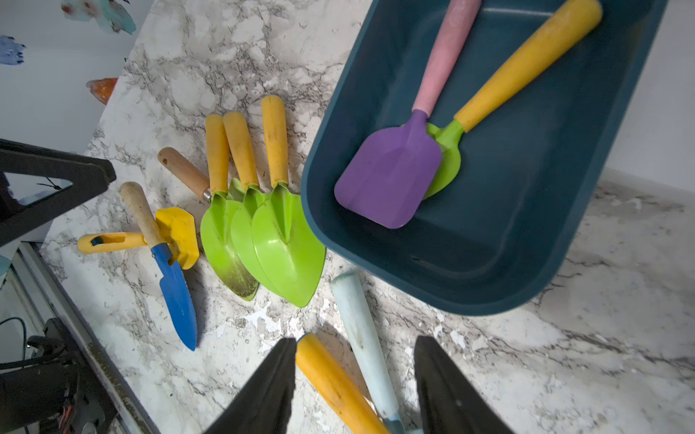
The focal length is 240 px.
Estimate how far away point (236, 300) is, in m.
0.267
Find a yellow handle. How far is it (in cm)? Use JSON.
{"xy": [526, 60], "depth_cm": 16.8}
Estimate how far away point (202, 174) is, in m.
0.287
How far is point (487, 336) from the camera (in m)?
0.181
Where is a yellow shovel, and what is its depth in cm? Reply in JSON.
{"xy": [338, 384], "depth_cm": 18.8}
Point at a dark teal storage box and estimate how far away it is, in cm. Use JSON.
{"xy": [526, 211], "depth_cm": 17.8}
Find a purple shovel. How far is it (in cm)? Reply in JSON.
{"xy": [389, 177], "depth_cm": 20.2}
